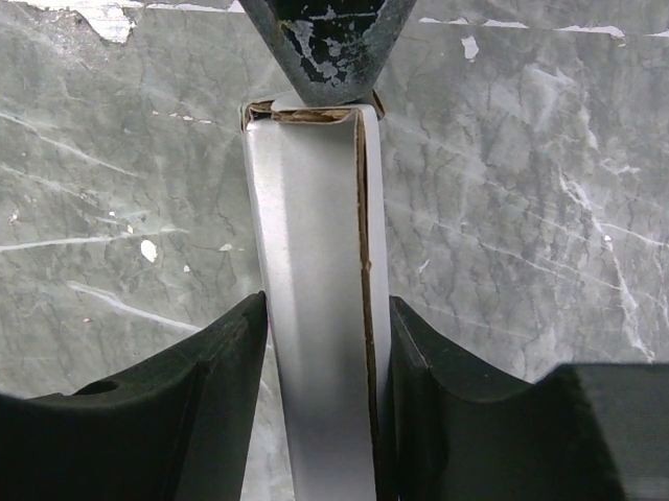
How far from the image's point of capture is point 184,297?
0.181m

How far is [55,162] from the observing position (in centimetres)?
15.9

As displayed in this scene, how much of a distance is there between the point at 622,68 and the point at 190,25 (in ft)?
0.542

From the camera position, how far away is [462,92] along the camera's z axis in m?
0.171

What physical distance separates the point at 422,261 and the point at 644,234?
105mm

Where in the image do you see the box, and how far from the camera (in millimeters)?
[314,293], 117 millimeters

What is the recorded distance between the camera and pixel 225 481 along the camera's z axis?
98 mm

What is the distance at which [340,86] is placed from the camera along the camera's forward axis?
0.267 ft

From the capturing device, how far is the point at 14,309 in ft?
0.565

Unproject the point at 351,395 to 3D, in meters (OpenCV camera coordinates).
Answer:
(0.005, 0.039, 0.123)

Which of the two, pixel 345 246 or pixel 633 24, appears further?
pixel 633 24

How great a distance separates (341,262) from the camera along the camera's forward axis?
4.45 inches

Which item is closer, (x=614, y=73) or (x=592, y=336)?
(x=614, y=73)

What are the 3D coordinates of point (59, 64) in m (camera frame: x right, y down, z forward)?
(-0.091, -0.062, 0.150)

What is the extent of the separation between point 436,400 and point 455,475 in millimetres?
10

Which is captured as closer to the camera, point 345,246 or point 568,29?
point 345,246

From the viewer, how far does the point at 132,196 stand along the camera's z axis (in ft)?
0.545

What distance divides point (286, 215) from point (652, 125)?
0.170 m
